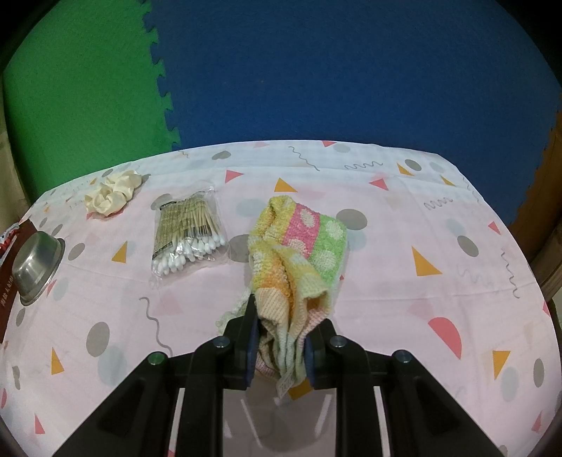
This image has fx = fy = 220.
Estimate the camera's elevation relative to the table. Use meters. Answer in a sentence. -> The camera is at 0.131 m.
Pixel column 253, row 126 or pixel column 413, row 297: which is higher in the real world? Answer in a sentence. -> Pixel column 253, row 126 is higher.
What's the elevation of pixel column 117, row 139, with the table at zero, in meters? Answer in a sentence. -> Its height is 0.058 m.
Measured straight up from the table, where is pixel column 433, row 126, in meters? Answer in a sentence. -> Its height is 0.062 m.
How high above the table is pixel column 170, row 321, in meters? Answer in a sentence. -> It's 0.000 m up.
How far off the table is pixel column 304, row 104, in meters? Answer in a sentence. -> It's 0.066 m up.
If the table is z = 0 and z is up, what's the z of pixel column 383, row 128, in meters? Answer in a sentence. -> It's 0.035 m up.
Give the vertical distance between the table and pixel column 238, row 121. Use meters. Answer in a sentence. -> It's 0.039 m up.
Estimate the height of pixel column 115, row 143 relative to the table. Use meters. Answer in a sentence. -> It's 0.050 m up.
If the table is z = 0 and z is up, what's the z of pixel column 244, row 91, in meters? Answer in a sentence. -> It's 0.094 m up.
